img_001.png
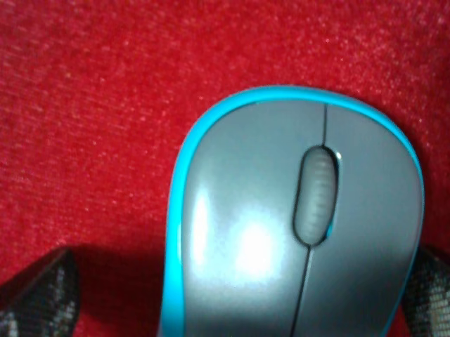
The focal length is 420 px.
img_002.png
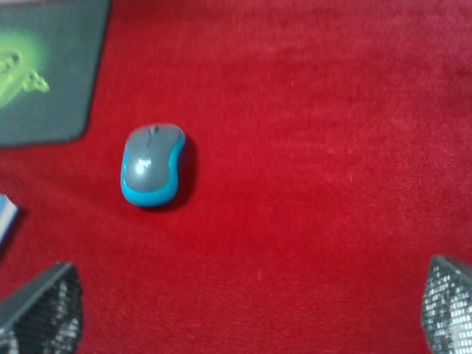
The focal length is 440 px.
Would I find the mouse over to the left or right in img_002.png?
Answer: Left
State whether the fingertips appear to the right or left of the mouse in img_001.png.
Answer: Left
